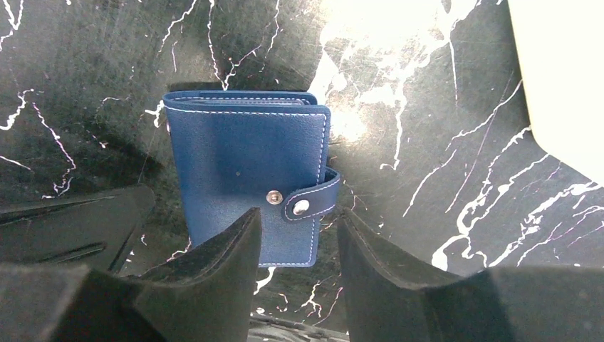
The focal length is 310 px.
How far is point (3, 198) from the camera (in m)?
0.171
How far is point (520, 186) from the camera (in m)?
0.203
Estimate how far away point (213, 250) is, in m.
0.090
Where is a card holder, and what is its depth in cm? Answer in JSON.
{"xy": [250, 135], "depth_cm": 14.3}
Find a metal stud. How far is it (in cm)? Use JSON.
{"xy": [303, 204], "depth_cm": 15.7}
